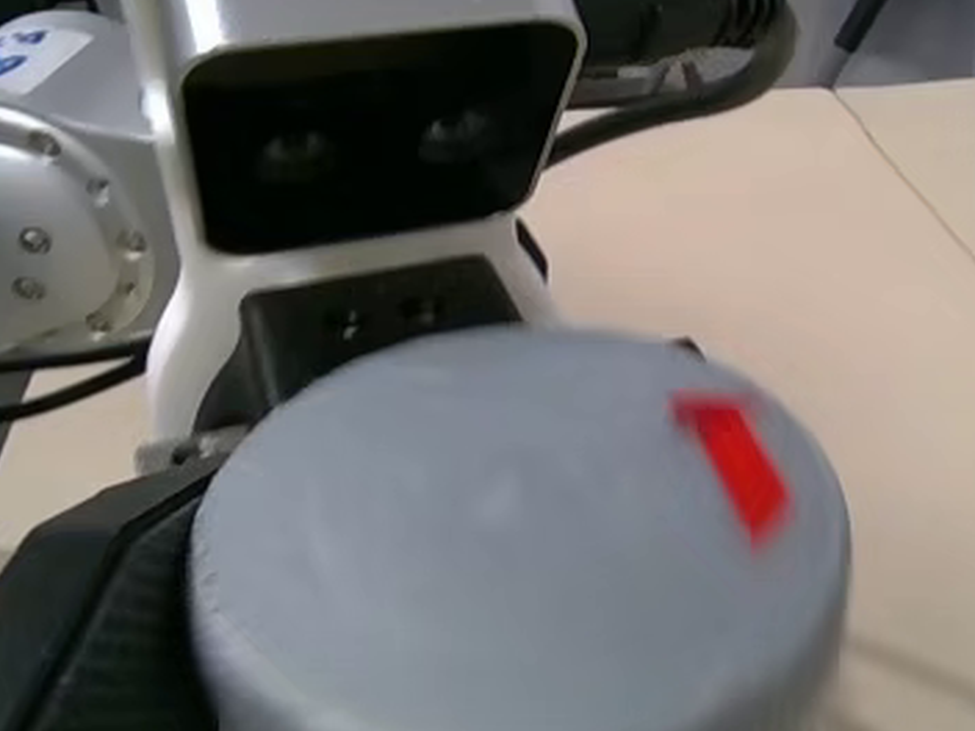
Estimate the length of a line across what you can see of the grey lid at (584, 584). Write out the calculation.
Real span ≈ 4.6 cm
Edges: (192, 584), (846, 584)
Apparent span = 846 - 192 = 654 px
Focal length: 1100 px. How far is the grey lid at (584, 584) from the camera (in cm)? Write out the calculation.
Depth = focal length · real span / apparent span = 1100 · 4.6 / 654 = 7.7 cm
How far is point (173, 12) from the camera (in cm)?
10.3
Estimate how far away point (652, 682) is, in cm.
6.9
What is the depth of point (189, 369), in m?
0.15
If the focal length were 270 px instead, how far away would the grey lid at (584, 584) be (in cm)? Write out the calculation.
Depth = focal length · real span / apparent span = 270 · 4.6 / 654 = 1.9 cm
